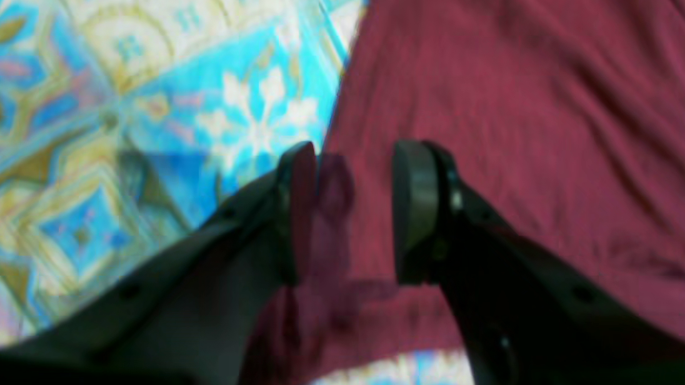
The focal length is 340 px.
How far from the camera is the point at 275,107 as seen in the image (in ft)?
0.549

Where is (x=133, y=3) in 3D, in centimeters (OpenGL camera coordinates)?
(-9.0, 8.2, -15.1)

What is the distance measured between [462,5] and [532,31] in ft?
0.147

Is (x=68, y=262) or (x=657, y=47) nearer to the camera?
(x=68, y=262)

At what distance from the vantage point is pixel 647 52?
194 mm

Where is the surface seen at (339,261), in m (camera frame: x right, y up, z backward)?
(-0.001, -0.037, -0.182)

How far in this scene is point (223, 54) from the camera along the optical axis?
160 millimetres

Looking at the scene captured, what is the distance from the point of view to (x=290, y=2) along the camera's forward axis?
16.2cm

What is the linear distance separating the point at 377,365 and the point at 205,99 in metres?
0.163

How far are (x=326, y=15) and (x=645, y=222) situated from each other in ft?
0.745

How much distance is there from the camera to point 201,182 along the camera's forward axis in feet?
0.544

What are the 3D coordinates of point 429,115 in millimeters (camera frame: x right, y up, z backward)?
(48, 42, -182)

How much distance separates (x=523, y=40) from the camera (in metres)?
0.184

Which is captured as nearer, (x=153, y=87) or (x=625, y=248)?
(x=153, y=87)

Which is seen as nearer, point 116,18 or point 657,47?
point 116,18

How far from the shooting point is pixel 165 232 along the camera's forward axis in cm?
16.6

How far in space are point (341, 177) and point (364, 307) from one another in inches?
2.76

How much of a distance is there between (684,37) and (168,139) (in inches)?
12.09

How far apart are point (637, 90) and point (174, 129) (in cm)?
26.3

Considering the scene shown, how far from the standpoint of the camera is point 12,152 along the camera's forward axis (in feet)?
0.496

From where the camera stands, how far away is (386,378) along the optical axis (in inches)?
7.45
